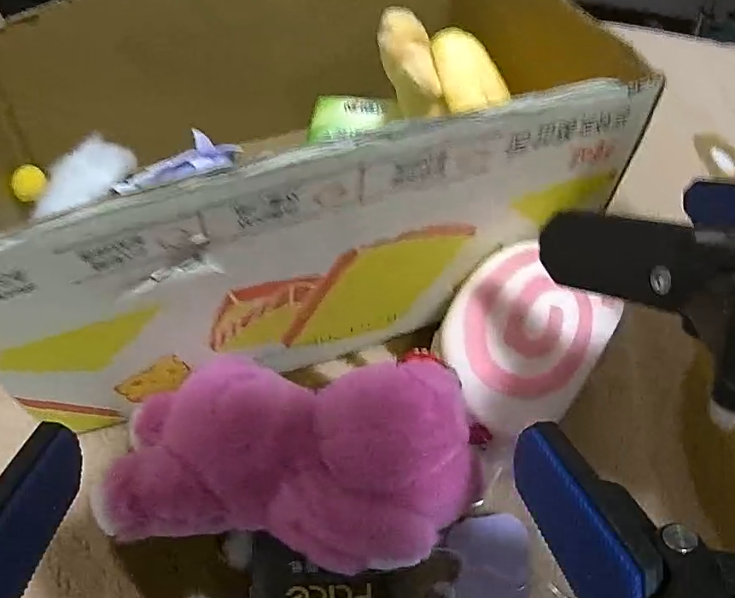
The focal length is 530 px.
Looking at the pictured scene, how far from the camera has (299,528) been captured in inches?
5.00

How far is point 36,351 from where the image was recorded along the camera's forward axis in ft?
0.42

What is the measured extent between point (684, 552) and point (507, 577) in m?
0.11

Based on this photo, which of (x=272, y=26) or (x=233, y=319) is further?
(x=272, y=26)

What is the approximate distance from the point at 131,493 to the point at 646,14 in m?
1.74

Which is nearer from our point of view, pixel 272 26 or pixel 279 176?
pixel 279 176

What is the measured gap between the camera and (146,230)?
11.1cm

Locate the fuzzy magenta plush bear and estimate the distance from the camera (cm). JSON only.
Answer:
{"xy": [306, 463], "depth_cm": 13.6}

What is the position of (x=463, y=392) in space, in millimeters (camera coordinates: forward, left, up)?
(153, -29, -28)

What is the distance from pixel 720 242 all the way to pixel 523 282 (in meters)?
0.09

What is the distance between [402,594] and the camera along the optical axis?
16.2 cm

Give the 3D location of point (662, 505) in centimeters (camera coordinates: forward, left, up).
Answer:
(18.0, -12.3, -8.4)

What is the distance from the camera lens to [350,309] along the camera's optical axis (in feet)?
0.59

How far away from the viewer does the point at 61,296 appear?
116mm

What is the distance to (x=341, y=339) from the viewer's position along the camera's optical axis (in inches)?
7.78

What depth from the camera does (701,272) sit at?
0.09m

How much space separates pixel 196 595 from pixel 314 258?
0.404ft

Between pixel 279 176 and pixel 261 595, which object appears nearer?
pixel 279 176
